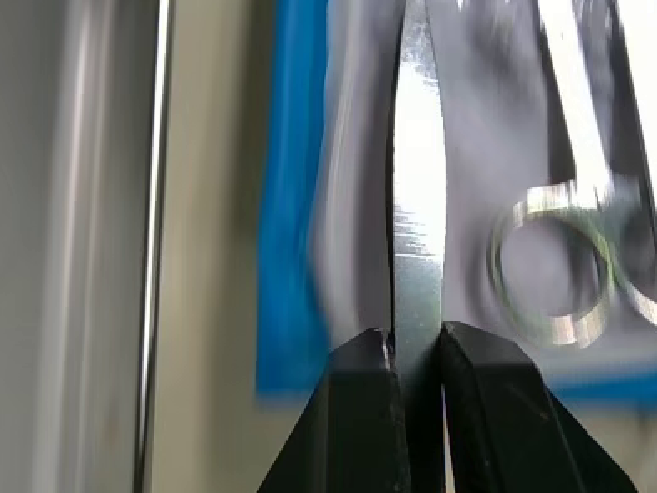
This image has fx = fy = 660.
Prompt: Along the viewing direction, how far away is point (x=559, y=430), in centimetres?
Response: 6.8cm

Prompt: Checking: how far is point (x=616, y=206) from point (x=644, y=413), in centimetres?
Response: 4.0cm

Prompt: what's the real distance point (x=323, y=57) to point (x=559, y=430)
I need it in centimetres.
Response: 8.6cm

Prompt: Length of the straight line joining point (x=40, y=425) and point (x=537, y=428), in centimetres?
Response: 10.7cm

Prompt: What distance separates point (x=40, y=425) from the camera, in centimetres?
Response: 13.5cm

Prompt: Is point (x=39, y=316) more distant from the camera than 26cm? (Y/N)
Response: N

